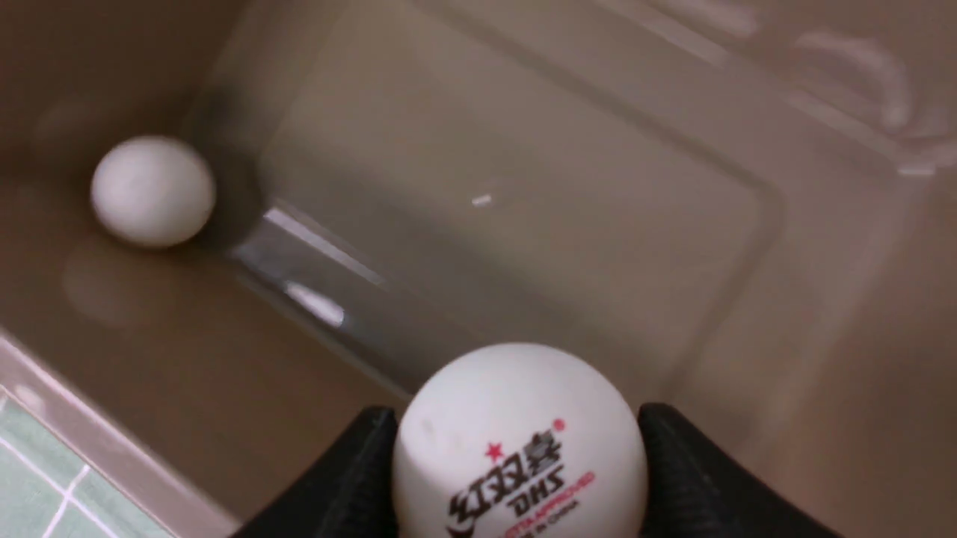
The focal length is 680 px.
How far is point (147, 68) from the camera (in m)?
0.236
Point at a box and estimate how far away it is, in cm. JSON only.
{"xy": [597, 225], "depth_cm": 23.4}
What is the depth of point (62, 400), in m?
0.156
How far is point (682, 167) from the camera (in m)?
0.229
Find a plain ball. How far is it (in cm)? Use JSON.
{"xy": [152, 190], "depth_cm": 21.9}
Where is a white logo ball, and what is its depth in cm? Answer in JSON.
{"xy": [517, 447], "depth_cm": 9.1}
